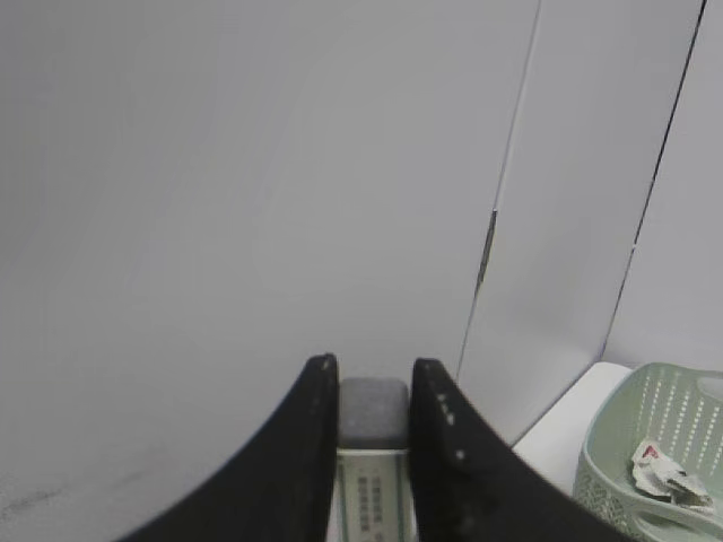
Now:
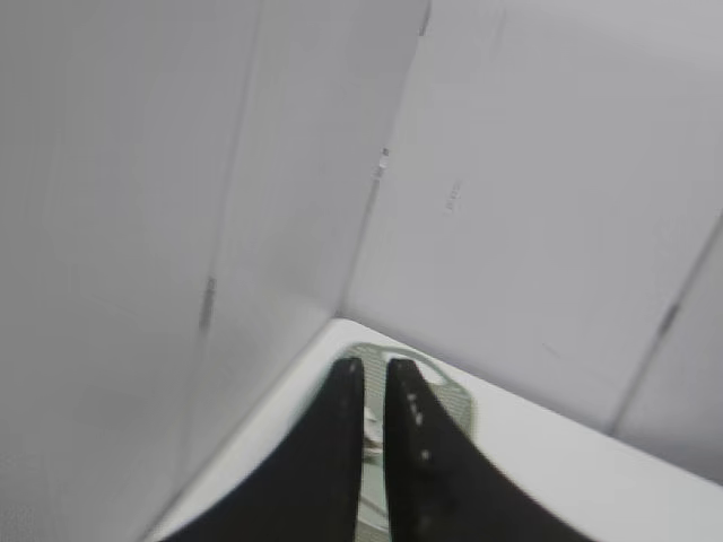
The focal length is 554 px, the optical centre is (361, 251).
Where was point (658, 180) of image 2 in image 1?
out of view
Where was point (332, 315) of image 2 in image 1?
[595, 360]
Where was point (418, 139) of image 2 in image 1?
[713, 118]
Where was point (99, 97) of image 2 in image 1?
out of view
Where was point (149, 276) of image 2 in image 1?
[437, 160]
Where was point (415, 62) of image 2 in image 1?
[702, 24]
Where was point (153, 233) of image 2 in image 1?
[446, 91]
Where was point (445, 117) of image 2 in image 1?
out of view
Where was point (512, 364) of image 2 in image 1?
out of view
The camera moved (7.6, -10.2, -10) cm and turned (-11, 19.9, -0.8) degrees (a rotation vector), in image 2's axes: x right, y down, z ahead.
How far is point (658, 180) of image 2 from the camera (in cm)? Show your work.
Match in image 1: out of view, so can't triangulate
Estimated depth ~ 65.1 cm
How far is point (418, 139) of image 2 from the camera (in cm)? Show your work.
Match in image 1: (713, 118)
Lens distortion: small
With the camera's turn undone = (713, 118) rotated by (11, -19.9, 0.8) degrees = (499, 29)
Parallax in y = 29 - 139 = -110 px
Pixels from centre = 29 - 251 = -222 px
Depth = (focal length * move down - pixels from centre * move ahead) / parallax = (554 * (-10.2) - (-222) * (-10)) / (-110) = (-5650.8 - 2220) / (-110) = -7870.8 / (-110) = 71.6 cm
